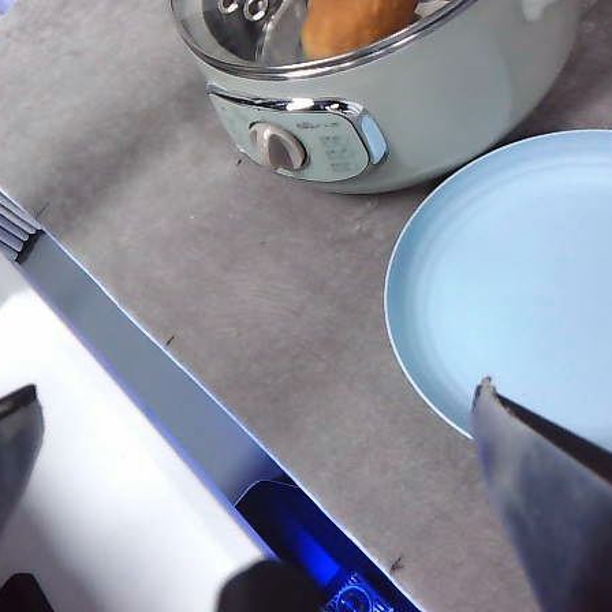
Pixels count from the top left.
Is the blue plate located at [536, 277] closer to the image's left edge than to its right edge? No.
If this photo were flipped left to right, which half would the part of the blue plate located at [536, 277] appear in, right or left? Left.
